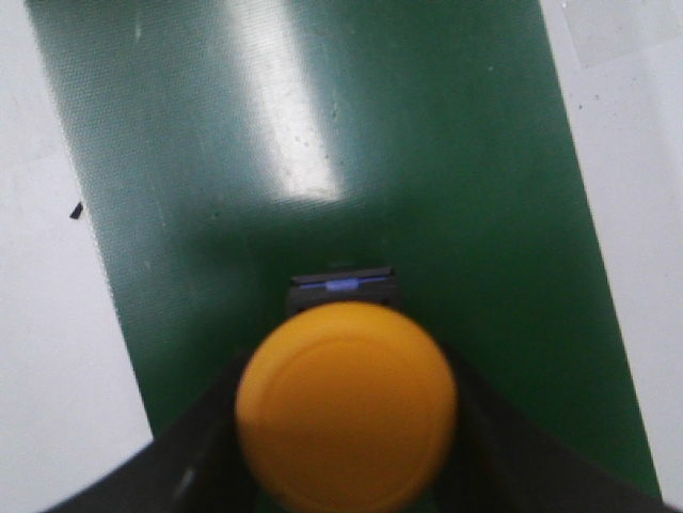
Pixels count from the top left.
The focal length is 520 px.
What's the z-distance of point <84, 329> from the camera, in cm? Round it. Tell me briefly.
The z-distance from the camera to point <84, 329> is 23 cm.
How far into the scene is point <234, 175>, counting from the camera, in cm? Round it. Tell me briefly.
The estimated depth of point <234, 175> from the camera is 16 cm.
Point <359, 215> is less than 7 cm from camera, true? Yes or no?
no
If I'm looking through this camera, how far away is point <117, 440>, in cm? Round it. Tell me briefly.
Point <117, 440> has a depth from the camera of 23 cm.
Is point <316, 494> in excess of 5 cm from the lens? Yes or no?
yes
